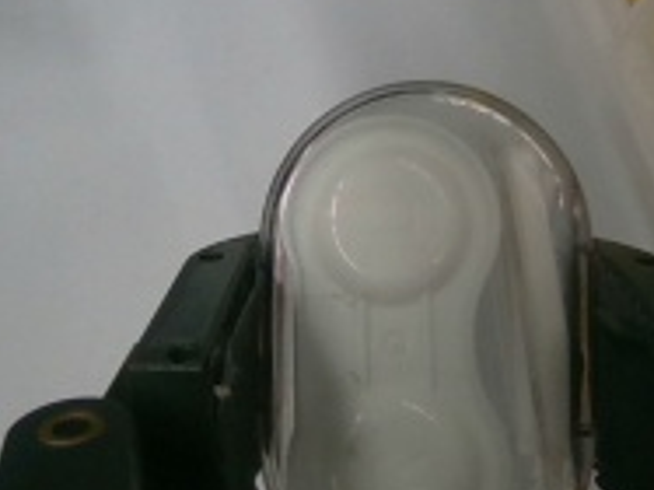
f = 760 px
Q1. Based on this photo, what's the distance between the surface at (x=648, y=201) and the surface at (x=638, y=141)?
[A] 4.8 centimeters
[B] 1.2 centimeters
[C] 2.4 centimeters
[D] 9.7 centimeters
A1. C

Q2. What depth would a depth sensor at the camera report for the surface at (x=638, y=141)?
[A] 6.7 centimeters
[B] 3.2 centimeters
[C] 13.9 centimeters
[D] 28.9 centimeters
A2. D

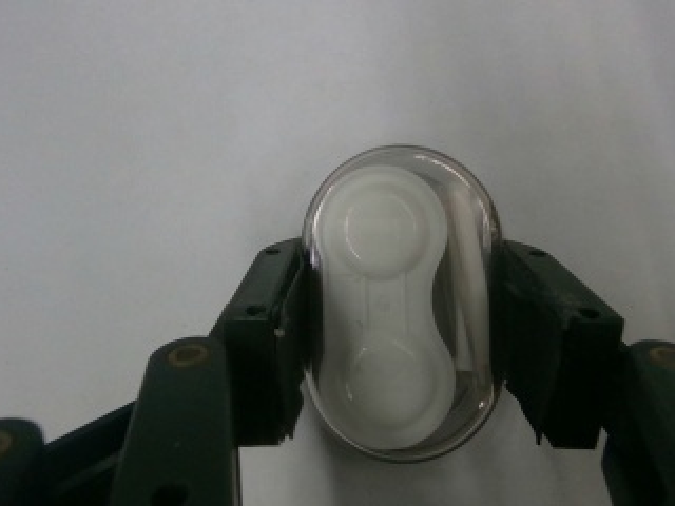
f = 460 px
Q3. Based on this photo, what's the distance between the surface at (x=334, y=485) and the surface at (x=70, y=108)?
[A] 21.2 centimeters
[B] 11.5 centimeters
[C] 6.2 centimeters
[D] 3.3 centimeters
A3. B

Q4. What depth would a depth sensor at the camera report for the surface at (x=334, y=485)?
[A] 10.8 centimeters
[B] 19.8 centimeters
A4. A

